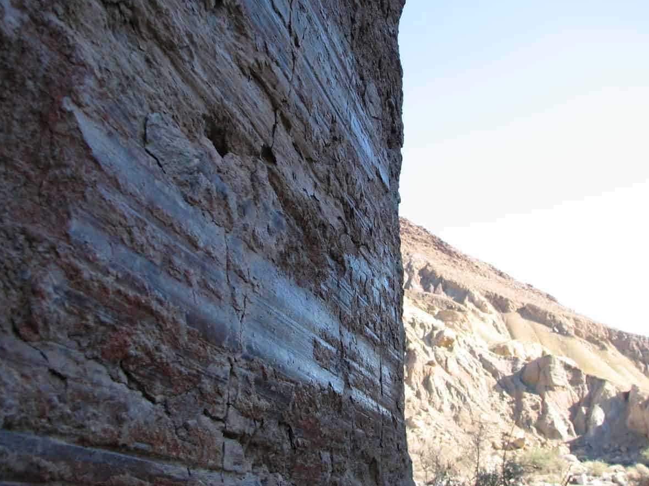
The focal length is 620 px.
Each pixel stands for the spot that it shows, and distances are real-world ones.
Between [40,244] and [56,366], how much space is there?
30 cm

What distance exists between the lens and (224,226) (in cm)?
227

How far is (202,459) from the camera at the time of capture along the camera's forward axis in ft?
6.50

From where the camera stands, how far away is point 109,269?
5.50ft

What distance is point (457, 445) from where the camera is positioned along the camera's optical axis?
858 inches

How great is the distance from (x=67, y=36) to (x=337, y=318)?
2.04 meters

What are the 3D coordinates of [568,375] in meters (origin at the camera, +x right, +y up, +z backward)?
(12.20, -6.63, -30.92)

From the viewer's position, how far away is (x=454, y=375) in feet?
87.5

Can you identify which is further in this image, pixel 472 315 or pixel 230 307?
pixel 472 315

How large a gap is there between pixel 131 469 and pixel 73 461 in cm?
21

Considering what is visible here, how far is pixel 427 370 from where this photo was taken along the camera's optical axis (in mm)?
25253

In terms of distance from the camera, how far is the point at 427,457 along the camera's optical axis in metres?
19.4

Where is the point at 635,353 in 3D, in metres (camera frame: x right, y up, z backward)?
(24.09, -8.56, -48.01)

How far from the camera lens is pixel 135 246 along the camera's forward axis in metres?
1.78

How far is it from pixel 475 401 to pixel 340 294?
80.5 ft

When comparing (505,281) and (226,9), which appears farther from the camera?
(505,281)

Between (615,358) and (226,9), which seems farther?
(615,358)

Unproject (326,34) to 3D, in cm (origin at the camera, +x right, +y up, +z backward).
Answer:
(1, 123, -362)

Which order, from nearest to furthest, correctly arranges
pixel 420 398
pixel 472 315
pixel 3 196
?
pixel 3 196
pixel 420 398
pixel 472 315

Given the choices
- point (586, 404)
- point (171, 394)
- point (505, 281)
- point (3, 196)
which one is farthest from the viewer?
point (505, 281)

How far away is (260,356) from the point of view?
239cm

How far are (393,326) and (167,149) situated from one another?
2.72 m

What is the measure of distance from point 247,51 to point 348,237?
1.39m
